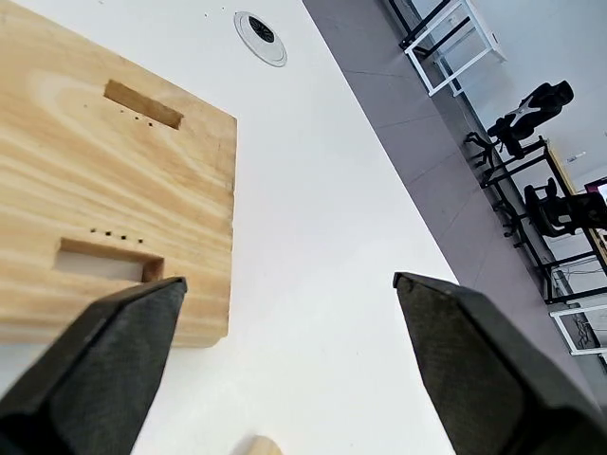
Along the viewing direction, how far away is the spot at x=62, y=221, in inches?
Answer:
4.2 inches.
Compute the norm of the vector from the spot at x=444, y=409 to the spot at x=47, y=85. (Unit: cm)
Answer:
18.5 centimeters.
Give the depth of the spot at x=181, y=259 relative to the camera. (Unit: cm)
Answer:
13.1 centimeters.
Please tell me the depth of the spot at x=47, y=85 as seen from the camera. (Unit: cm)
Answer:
11.9 centimeters.
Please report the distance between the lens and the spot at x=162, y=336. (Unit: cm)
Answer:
8.4 centimeters.
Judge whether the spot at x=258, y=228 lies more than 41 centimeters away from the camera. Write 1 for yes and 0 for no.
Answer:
0
